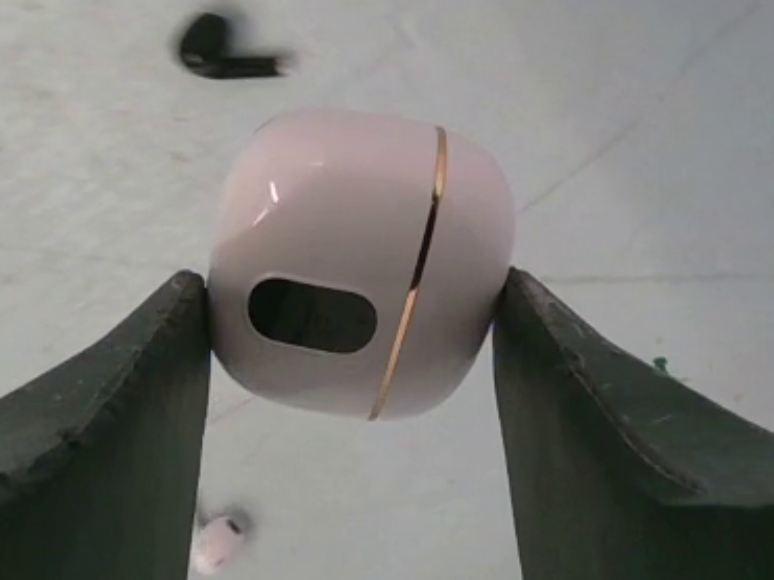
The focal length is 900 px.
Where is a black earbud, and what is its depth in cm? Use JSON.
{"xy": [203, 44], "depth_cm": 25.5}
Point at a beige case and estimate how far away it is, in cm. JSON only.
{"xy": [370, 201], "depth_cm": 12.6}
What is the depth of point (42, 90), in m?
0.266
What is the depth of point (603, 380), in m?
0.095
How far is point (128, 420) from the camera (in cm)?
9.0
